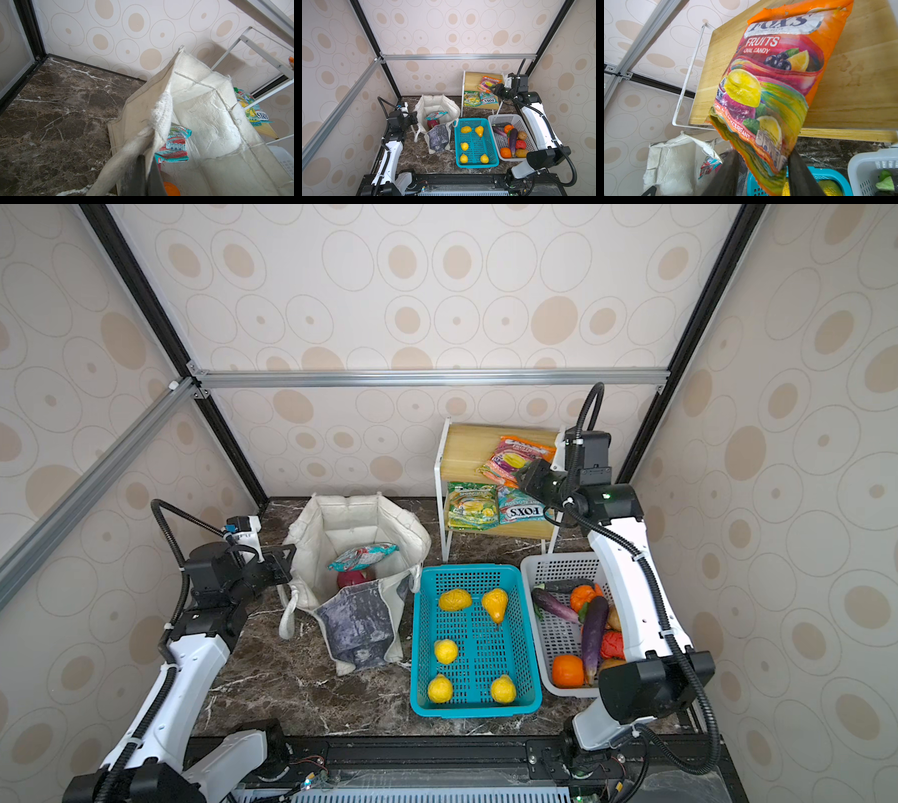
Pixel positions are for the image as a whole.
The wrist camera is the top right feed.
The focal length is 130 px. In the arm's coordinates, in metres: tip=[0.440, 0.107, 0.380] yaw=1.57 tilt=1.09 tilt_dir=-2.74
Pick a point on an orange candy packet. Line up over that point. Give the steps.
Orange candy packet: at (778, 78)
Spot straight below the gripper: (761, 155)
Offset right in the picture ≈ 0.028 m
Offset up in the picture ≈ 0.043 m
Picture right, in the arm's axes = (cos(yaw), sin(yaw)) = (cos(1.57), sin(1.57)) = (0.001, 1.000)
Picture up, in the arm's axes = (-sin(yaw), cos(yaw)) = (-1.000, 0.001)
Move = offset right × picture right + offset up × picture up = 0.028 × (0.001, 1.000) + 0.043 × (-1.000, 0.001) = (-0.043, 0.028) m
New position = tip + move = (0.440, 0.107) + (-0.043, 0.028) = (0.397, 0.135) m
Distance to move = √((-0.043)² + 0.028²) = 0.051 m
Lined up before the move (within 0.02 m)? 0.051 ≥ 0.02, so no
